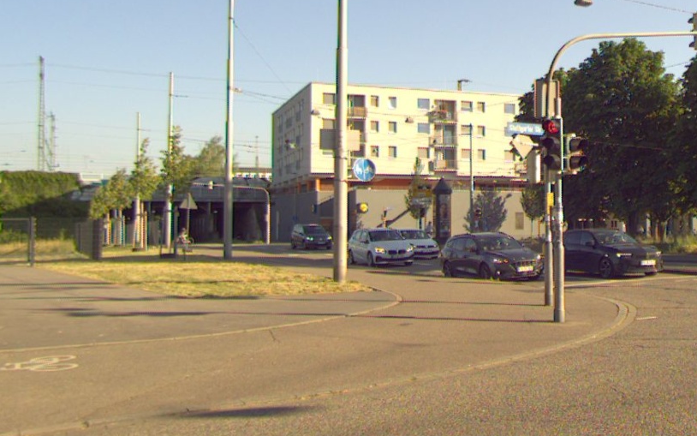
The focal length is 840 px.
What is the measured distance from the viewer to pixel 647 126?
52.0 meters

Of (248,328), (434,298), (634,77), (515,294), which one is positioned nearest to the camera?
(248,328)

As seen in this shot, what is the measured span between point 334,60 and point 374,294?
709cm

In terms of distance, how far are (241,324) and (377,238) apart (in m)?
22.5

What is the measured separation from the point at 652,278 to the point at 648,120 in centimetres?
3575

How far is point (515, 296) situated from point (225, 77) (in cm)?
2241

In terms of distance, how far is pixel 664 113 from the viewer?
52.7 m

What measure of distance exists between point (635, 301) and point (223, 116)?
23.8 meters

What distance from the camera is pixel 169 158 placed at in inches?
1499

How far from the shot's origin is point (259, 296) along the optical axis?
53.9 ft

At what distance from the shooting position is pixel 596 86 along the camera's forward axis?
181 feet

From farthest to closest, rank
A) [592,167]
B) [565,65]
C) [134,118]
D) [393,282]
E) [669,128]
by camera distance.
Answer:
[134,118]
[565,65]
[592,167]
[669,128]
[393,282]

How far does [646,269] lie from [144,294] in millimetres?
13731

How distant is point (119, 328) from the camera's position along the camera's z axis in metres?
12.9

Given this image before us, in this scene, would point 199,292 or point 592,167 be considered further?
point 592,167

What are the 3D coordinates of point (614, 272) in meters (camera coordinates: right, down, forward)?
(7.36, 1.50, 22.68)

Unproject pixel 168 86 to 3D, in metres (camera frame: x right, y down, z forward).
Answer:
(-10.45, -7.58, 53.52)

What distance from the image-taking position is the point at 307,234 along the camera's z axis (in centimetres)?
5705

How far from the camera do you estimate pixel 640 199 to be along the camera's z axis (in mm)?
61595

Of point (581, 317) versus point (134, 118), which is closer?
point (581, 317)

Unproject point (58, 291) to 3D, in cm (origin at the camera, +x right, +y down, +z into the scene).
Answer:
(-569, 140, 1872)

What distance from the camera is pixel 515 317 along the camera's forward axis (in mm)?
13004

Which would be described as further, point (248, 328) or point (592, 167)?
point (592, 167)
